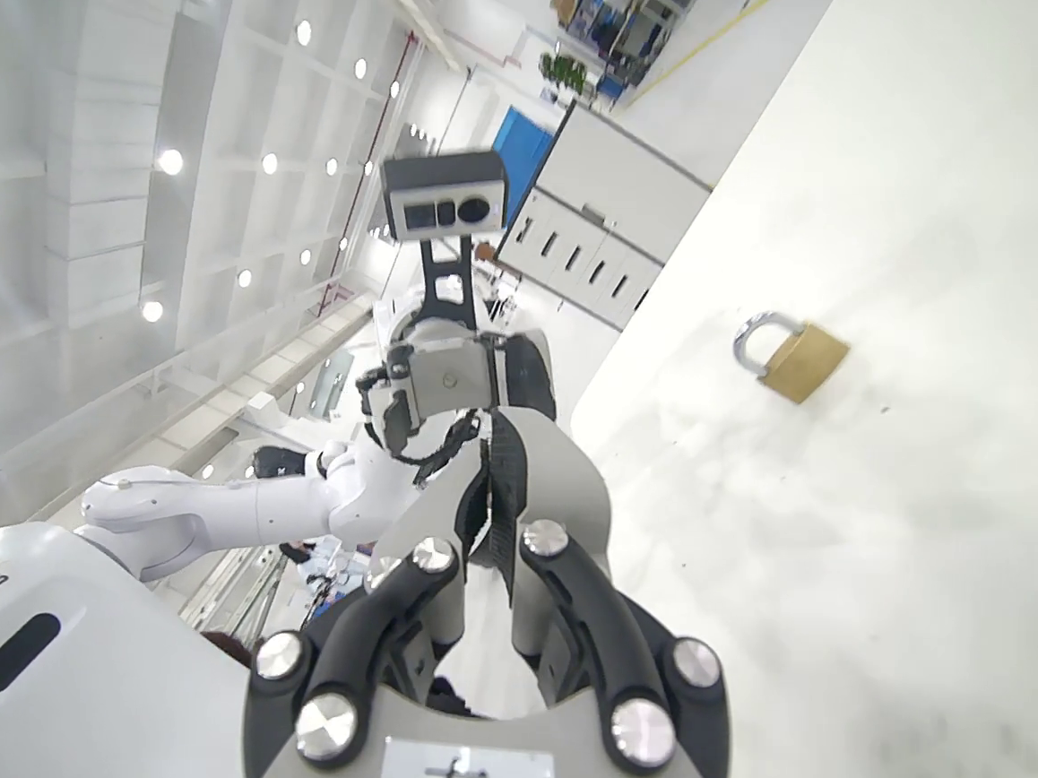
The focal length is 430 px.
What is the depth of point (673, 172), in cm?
193.6
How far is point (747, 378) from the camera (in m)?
0.33
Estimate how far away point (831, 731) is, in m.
0.17
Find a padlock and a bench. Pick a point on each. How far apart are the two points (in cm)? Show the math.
Padlock: pixel (791, 358), depth ≈ 25.5 cm
Bench: pixel (876, 570), depth ≈ 18.6 cm
Gap in the image plane ≈ 11.0 cm
Depth gap = 25.5 − 18.6 = 6.9 cm
Total distance = √(gap in the image plane² + depth gap²) = √(11.0² + 6.9²) = 13.0 cm
